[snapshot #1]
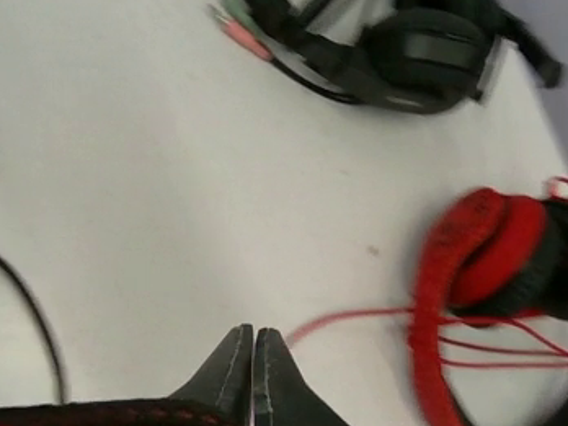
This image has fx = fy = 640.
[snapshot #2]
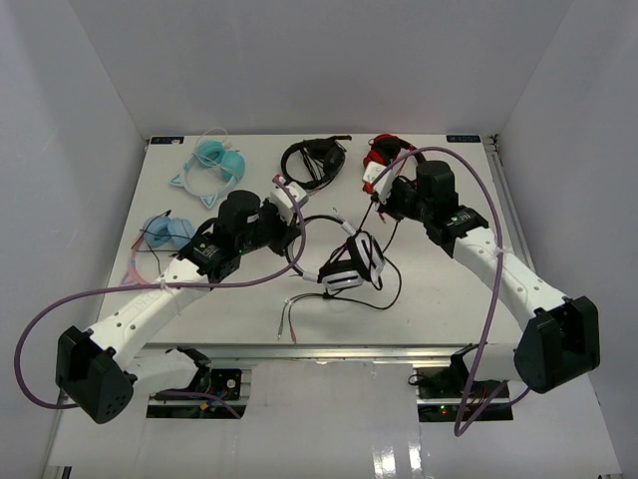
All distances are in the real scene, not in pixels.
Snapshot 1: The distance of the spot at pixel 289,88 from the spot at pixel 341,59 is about 4.2 cm.
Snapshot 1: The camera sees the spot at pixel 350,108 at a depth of 44.2 cm.
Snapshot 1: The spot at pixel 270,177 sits 40.0 cm from the camera.
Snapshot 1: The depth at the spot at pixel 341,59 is 39.7 cm.
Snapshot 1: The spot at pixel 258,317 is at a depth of 37.4 cm.
